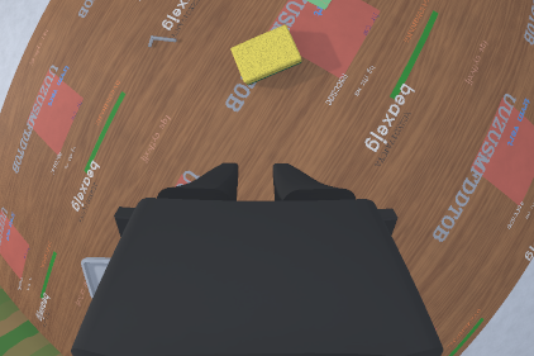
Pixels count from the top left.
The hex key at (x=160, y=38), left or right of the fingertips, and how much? My estimate is 15.1 cm to the left.
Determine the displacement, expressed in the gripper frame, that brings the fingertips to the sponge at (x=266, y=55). Estimate: 1.6 cm to the right, 0.3 cm up and 29.5 cm forward.
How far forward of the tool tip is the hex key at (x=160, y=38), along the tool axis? Something like 36.0 cm.
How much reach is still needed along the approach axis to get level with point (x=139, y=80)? It's 34.3 cm.
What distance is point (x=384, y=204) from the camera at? Roughly 39.7 cm.
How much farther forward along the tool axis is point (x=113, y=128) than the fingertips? 31.8 cm forward.
